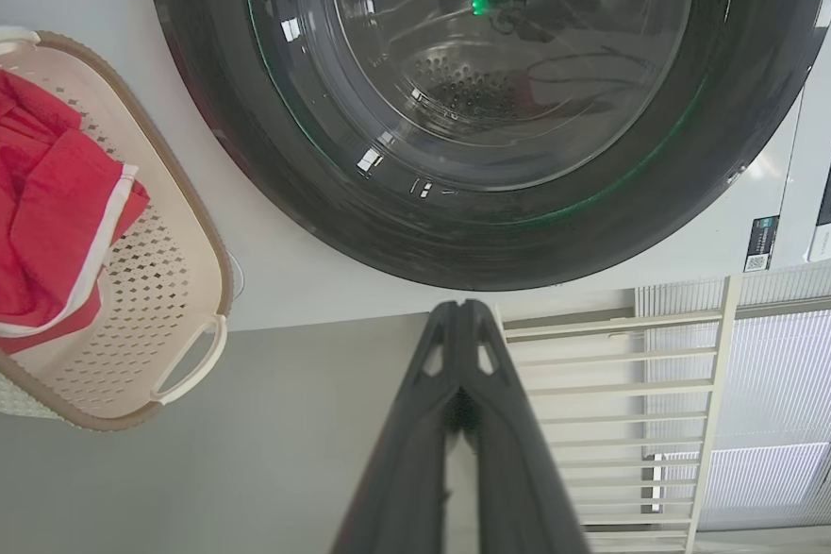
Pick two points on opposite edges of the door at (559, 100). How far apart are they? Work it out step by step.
Physical span ≈ 46.4 cm
Endpoints: (197, 100), (793, 100)
Span in the image = 793 - 197 = 596 px
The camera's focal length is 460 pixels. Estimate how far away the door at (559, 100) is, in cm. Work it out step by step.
Depth = focal length × physical span / span in the image = 460 × 46.4 / 596 = 35.8 cm
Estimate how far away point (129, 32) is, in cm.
37.3
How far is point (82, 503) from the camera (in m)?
0.47
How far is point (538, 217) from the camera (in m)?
0.44
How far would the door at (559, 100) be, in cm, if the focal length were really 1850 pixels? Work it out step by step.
Depth = focal length × physical span / span in the image = 1850 × 46.4 / 596 = 144.0 cm
